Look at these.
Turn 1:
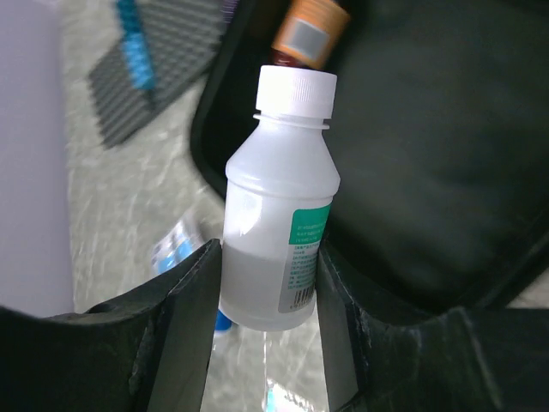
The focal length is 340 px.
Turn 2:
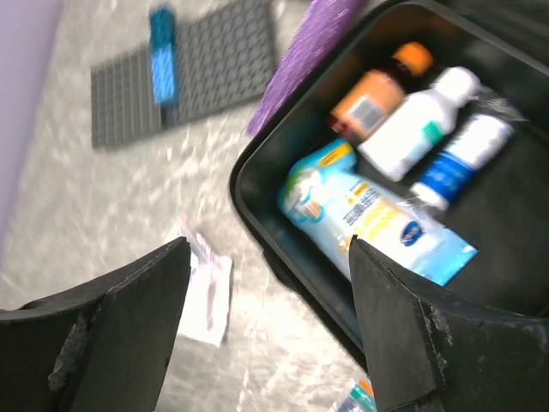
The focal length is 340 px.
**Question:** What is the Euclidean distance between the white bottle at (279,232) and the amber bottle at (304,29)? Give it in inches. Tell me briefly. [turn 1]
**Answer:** 8 inches or so.

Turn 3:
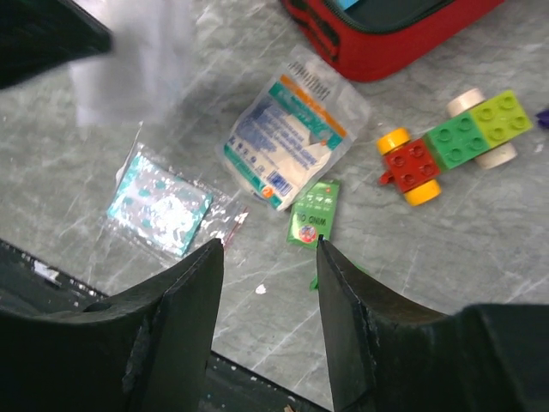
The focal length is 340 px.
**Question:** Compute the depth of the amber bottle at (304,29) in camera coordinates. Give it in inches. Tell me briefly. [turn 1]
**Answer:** That's 10 inches.

